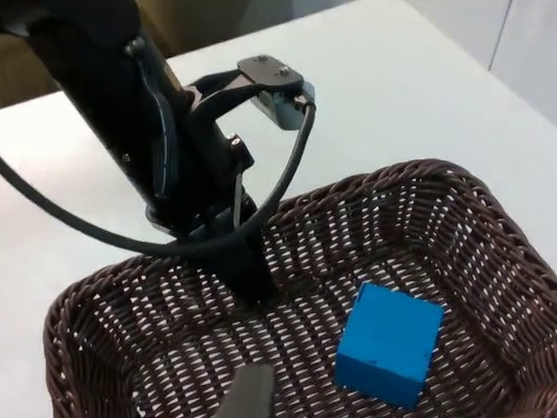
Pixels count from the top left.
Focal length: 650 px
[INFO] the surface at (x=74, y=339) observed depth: 18.1 in
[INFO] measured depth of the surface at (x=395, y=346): 18.8 in
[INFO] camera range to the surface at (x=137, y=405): 19.8 in
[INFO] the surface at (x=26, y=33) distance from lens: 12.3 in
